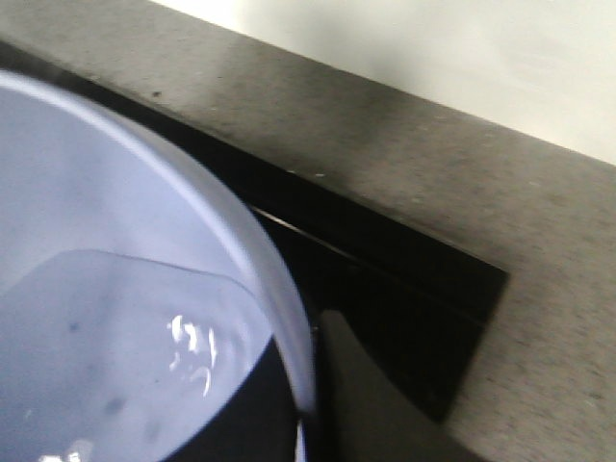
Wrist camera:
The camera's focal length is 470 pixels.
Checking: how far is the point at (566, 145) from my camera right now in centimetres? No need to be exact. Don't use digits. Answer: thirty-five centimetres
please estimate depth for the point at (38, 305)
Answer in centimetres. No need to be exact. Don't use digits. Answer: fifteen centimetres
Camera-wise, the point at (243, 352) or the point at (299, 379), which is closer? Answer: the point at (299, 379)
Give me the range from the camera to the point at (559, 196). Answer in centimetres. No need to be exact. Don't use digits. Answer: thirty-four centimetres
